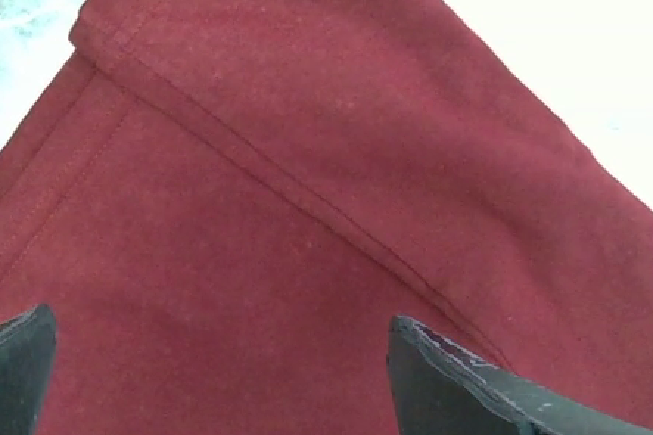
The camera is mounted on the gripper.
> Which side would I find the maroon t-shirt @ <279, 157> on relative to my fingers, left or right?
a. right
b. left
a
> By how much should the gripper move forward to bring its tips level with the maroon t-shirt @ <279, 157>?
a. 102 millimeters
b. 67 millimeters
a
